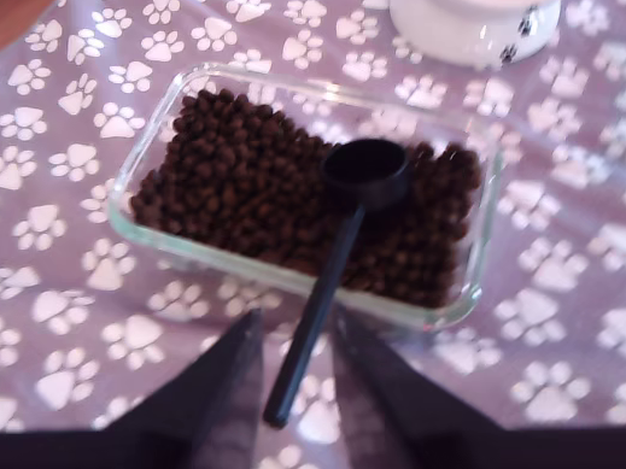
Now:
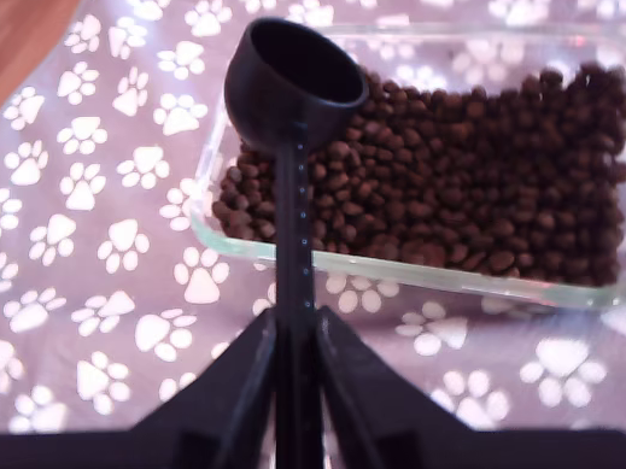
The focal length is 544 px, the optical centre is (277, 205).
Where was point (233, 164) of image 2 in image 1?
[156, 169]
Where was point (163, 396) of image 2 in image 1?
[49, 366]
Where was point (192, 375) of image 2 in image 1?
[80, 352]
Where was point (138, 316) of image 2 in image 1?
[39, 290]
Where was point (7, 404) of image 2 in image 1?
out of view
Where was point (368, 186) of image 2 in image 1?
[267, 208]
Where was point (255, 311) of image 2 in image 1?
[151, 303]
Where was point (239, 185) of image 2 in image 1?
[157, 186]
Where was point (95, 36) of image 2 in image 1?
[55, 40]
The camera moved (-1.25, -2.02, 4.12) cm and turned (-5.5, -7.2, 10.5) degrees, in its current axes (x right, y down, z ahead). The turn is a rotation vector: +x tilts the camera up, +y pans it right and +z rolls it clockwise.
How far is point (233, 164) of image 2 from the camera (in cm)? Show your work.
Same point in image 1: (156, 169)
Lens distortion: small
Corrected for the turn = (156, 169) rotated by (5.5, 7.2, -10.5) degrees = (216, 134)
Shift in y = 134 − 164 = -30 px
Pixels from centre = 134 − 205 = -71 px
Depth = (focal length × move down − pixels from centre × move ahead) ÷ shift = (544 × (-2.02) − (-71) × 4.12) ÷ (-30) = (-1098.88 − (-292.52)) ÷ (-30) = -806.36 ÷ (-30) = 26.9 cm
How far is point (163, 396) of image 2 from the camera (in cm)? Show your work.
Same point in image 1: (49, 366)
Lens distortion: small
Corrected for the turn = (49, 366) rotated by (5.5, 7.2, -10.5) degrees = (156, 336)
Shift in y = 336 − 396 = -60 px
Pixels from centre = 336 − 205 = 131 px
Depth = (focal length × move down − pixels from centre × move ahead) ÷ shift = (544 × (-2.02) − 131 × 4.12) ÷ (-60) = (-1098.88 − 539.72) ÷ (-60) = -1638.6 ÷ (-60) = 27.3 cm
